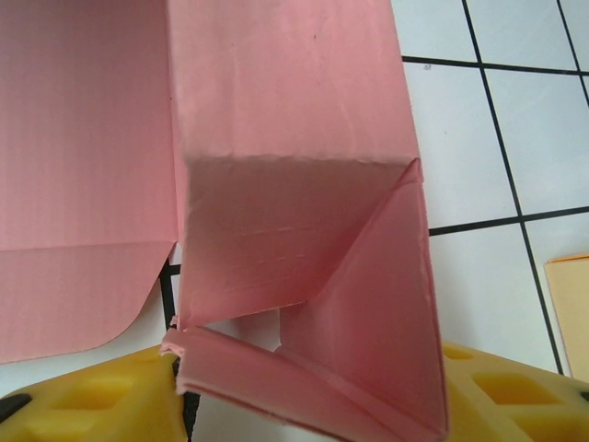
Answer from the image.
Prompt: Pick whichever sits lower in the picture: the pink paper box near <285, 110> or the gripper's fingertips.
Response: the gripper's fingertips

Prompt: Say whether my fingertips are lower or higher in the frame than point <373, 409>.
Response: higher

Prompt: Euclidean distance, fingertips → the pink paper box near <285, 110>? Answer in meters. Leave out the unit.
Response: 0.064

